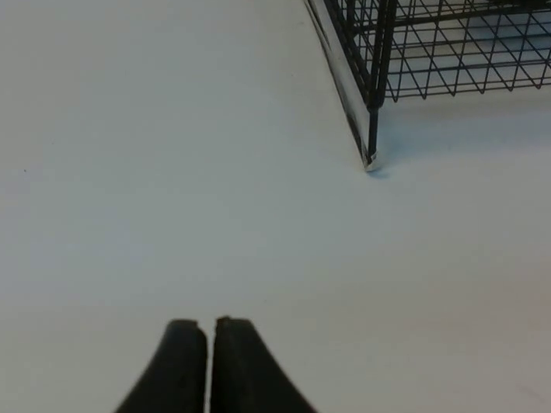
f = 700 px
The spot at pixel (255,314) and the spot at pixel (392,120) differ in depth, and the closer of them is the spot at pixel (255,314).
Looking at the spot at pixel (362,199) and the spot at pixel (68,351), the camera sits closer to the spot at pixel (68,351).
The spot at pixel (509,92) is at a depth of 41.9cm.
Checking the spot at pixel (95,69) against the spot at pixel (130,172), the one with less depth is the spot at pixel (130,172).
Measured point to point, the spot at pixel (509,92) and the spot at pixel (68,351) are 28.5cm apart.
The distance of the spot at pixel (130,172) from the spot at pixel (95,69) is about 10.7cm.
